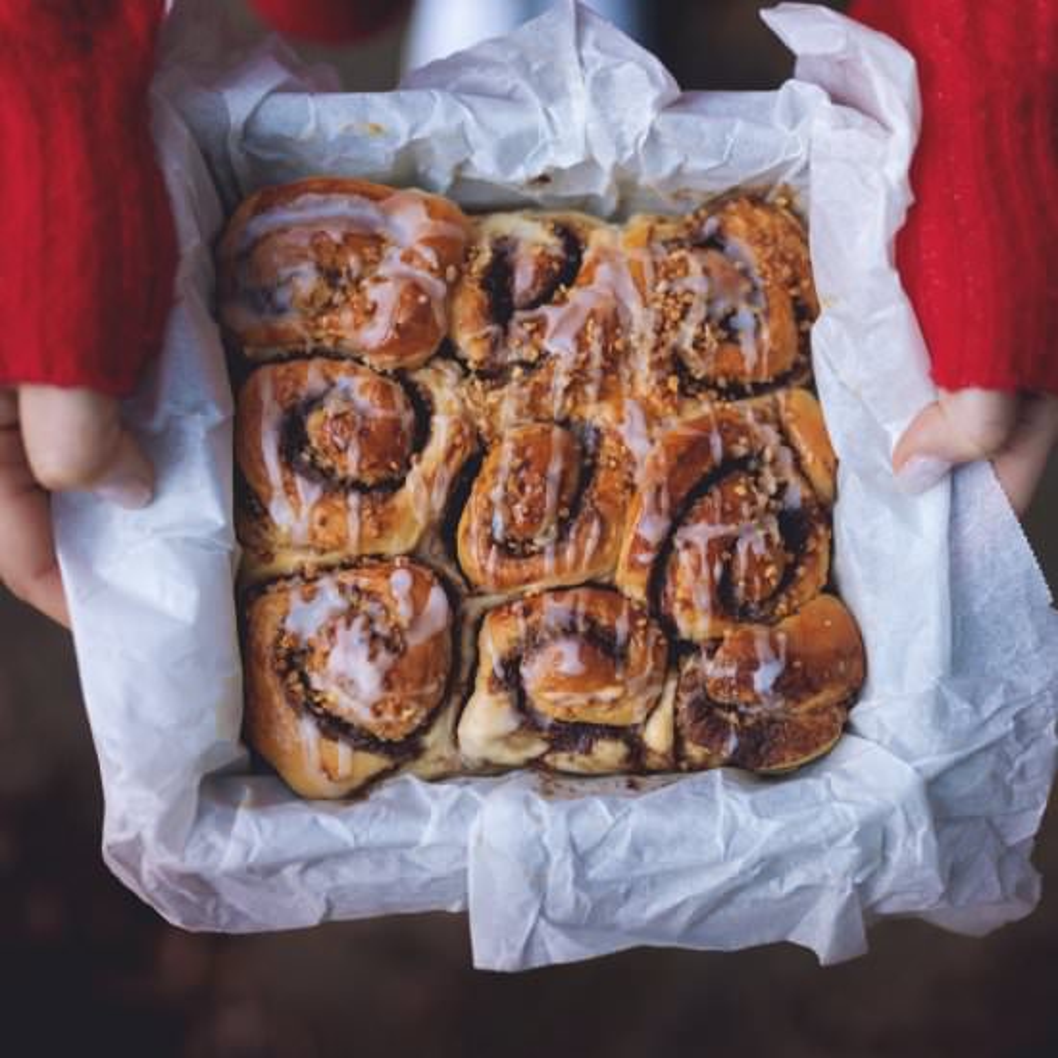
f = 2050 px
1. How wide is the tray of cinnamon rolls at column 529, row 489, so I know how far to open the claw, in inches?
Roughly 9.1 inches.
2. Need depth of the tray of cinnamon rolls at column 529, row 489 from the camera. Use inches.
It's 26.0 inches away.
